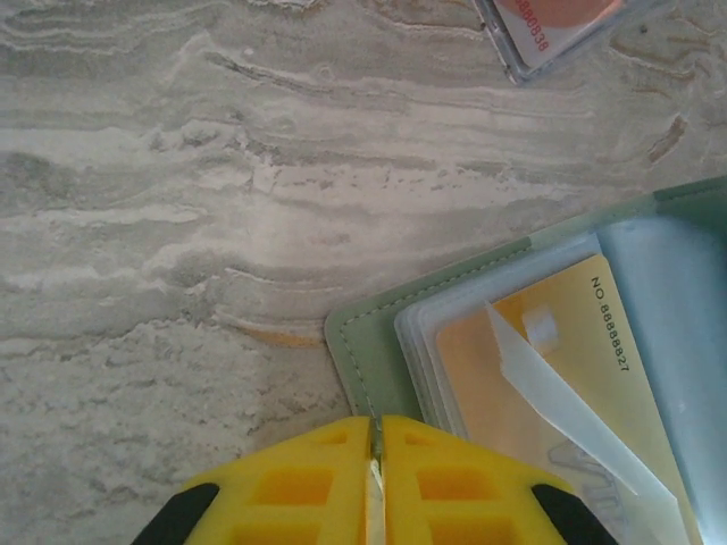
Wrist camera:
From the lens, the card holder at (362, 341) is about 9.7 cm away.
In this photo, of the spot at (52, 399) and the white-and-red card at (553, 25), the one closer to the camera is the spot at (52, 399).
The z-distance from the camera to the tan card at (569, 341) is 11.0 cm.
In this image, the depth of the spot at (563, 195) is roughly 12.4 cm.
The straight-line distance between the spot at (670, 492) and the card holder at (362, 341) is 9.1 cm.
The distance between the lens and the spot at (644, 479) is 11.1 cm.
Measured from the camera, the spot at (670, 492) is 11.4 cm away.
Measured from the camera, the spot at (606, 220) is 12.3 cm away.
